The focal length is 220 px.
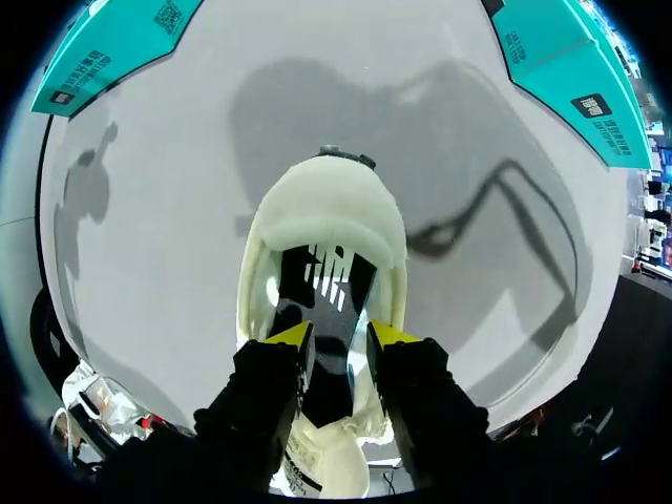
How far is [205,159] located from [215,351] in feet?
0.640

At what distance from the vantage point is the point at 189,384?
0.203m

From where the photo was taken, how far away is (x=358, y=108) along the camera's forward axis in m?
0.158

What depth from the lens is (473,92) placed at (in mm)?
155

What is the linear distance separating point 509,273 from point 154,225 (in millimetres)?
376

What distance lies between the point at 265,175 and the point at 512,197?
23.6 cm

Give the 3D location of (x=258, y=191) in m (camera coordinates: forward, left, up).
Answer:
(0.167, 0.066, 0.040)

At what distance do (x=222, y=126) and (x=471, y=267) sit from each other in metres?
0.262

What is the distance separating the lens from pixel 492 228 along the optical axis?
180 millimetres

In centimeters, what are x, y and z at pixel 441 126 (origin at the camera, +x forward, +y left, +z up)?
(16.2, -8.8, 10.1)

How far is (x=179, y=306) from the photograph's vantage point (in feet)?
0.599

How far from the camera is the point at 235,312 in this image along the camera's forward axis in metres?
0.187

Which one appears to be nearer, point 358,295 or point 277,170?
point 358,295

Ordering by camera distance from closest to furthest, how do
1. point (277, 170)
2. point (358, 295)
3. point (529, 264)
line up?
point (358, 295) → point (277, 170) → point (529, 264)

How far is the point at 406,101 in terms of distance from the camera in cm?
15.7

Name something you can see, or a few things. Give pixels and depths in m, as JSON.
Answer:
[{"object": "dark insole", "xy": [328, 278], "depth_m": 0.141}]

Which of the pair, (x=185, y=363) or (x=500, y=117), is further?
(x=185, y=363)

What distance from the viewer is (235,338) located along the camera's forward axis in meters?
0.190
